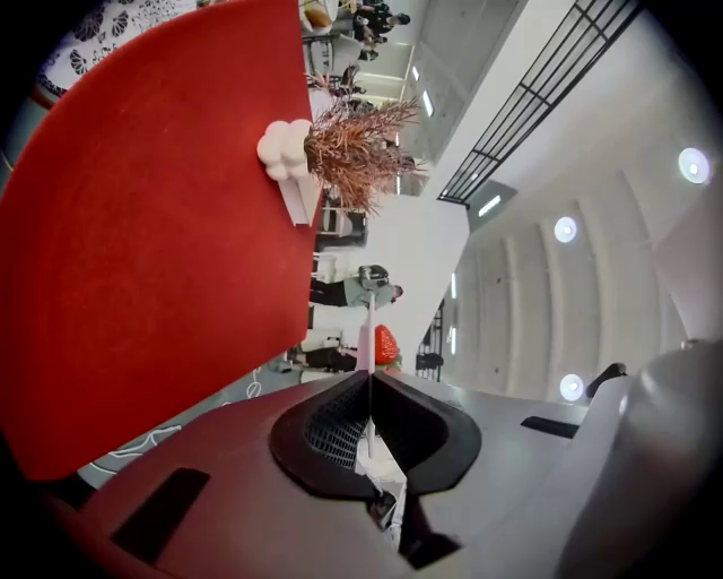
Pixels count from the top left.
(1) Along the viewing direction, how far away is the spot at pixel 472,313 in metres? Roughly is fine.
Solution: ~6.2 m
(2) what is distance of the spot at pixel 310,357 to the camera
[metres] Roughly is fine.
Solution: ~2.1 m
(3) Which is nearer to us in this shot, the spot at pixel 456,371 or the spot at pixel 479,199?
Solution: the spot at pixel 479,199
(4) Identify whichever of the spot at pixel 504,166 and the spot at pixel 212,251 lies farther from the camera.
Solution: the spot at pixel 504,166
